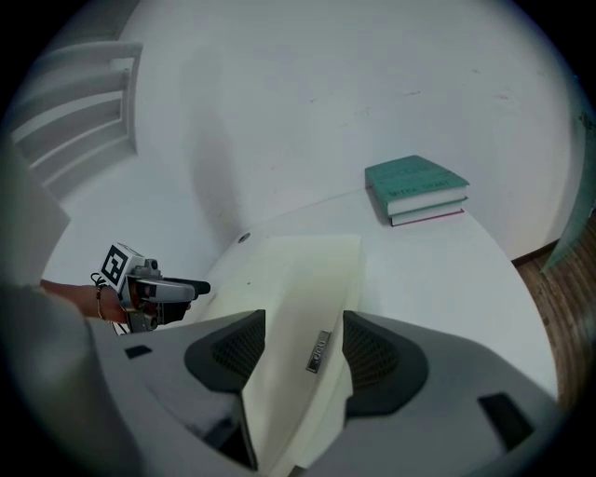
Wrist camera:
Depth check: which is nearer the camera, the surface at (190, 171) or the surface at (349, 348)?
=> The surface at (349, 348)
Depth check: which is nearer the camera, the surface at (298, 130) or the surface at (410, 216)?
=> The surface at (410, 216)
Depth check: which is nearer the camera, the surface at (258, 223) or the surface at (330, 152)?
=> The surface at (330, 152)
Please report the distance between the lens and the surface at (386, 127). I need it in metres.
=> 0.304 meters
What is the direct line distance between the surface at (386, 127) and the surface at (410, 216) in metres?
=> 0.290 meters
